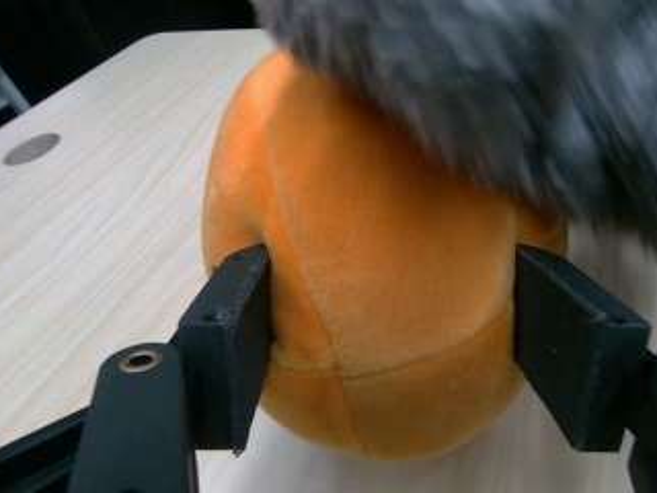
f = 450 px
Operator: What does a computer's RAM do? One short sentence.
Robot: It temporarily holds the data and programs the computer is using.
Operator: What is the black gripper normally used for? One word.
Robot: Grasping
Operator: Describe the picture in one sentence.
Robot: A black two-jawed gripper squeezes a soft, rounded orange plush object above a pale wood-grain table, with blurry grey fur at the upper right.
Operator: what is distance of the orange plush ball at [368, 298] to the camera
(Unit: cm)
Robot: 8.2
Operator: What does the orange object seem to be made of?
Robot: Soft plush fabric
